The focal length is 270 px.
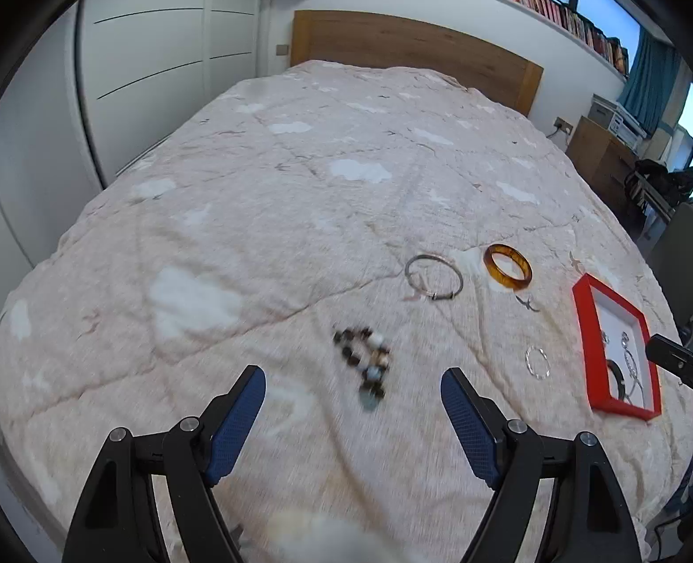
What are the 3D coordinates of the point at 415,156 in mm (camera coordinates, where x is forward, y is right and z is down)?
(507, 140, -260)

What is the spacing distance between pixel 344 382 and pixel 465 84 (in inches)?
71.36

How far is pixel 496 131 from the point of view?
33.15 inches

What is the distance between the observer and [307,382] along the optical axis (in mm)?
211

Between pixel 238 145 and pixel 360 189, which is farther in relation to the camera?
pixel 238 145

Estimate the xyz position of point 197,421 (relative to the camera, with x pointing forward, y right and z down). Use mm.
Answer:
(68, -48, 43)

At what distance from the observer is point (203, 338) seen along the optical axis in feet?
0.71

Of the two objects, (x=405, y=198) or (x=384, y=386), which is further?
(x=405, y=198)

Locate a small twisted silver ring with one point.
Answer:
[537,362]

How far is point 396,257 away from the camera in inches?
12.02

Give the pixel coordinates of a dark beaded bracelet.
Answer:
[365,363]

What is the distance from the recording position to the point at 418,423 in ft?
0.66

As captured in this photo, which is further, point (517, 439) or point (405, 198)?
point (405, 198)

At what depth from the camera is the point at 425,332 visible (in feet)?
0.82

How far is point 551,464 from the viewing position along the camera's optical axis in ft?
0.17

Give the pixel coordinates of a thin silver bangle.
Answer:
[433,277]

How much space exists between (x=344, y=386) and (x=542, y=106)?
2101 mm

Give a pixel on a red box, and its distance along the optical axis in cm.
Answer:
(586, 332), 25.7 cm

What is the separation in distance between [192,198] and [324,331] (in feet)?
0.92

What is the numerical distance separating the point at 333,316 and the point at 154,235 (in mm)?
252

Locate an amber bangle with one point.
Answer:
(507,267)

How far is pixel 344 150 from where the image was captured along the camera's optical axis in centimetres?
47.8
